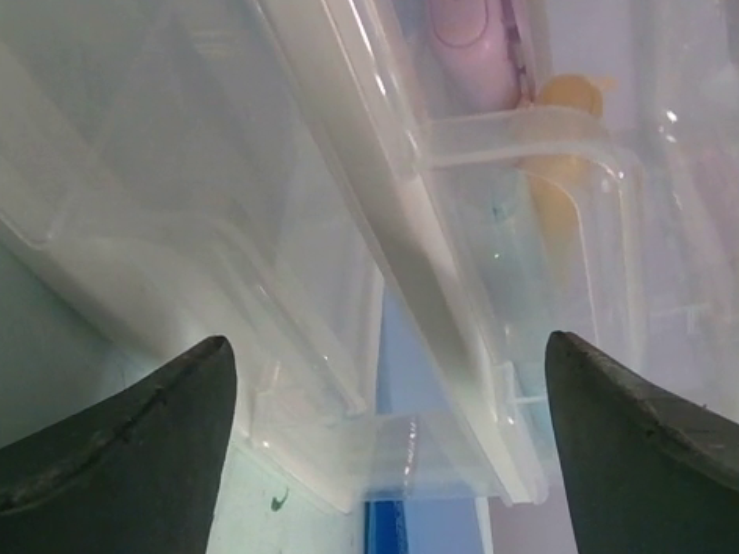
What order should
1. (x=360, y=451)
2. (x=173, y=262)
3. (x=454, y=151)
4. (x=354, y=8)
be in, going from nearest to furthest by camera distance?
(x=354, y=8)
(x=454, y=151)
(x=173, y=262)
(x=360, y=451)

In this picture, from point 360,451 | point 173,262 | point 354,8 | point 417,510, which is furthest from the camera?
point 417,510

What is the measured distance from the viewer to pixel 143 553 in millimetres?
98

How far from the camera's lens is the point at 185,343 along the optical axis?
0.152 meters

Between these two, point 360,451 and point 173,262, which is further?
point 360,451

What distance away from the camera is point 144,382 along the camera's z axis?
114 millimetres

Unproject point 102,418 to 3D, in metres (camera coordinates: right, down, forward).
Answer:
(-0.038, 0.020, 0.098)

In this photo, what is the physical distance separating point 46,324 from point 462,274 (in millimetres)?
78

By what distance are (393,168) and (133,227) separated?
5.5 centimetres

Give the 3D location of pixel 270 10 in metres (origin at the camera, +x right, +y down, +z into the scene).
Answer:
(-0.012, -0.033, 0.082)

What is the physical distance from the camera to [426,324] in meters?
0.128

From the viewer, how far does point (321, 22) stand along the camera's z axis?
0.082m

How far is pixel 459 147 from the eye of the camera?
0.351 ft

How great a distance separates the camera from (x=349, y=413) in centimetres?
17.9

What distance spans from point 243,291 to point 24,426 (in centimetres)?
4.7

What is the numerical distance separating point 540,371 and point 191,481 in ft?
0.271

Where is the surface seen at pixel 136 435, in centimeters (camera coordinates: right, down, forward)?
(-3.2, 2.2, 9.5)

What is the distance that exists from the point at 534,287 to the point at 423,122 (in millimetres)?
50

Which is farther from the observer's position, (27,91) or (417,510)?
(417,510)

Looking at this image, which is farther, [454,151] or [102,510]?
[454,151]

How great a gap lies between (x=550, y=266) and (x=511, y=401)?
0.044 meters

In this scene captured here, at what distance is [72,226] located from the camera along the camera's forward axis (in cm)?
12.3

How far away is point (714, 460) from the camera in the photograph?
0.251 feet
